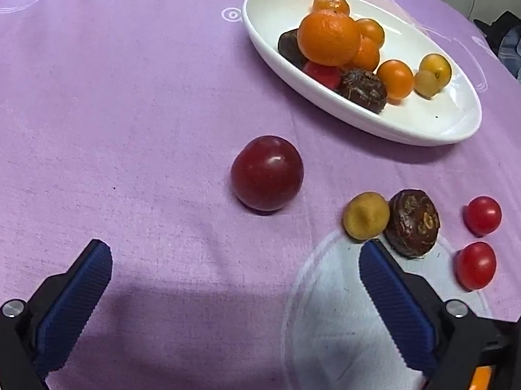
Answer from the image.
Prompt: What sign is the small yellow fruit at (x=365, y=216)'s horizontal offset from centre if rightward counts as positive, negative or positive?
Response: positive

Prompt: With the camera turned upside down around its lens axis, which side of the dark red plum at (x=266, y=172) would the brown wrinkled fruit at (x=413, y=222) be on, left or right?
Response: left

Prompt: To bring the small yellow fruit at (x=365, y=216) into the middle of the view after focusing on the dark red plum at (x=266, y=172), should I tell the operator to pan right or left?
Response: right

